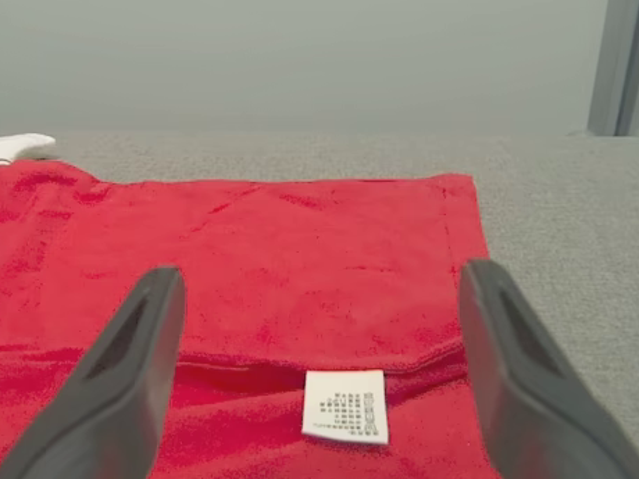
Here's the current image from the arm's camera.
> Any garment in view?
Yes
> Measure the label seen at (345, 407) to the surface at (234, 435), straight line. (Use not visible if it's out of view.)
1.4 in
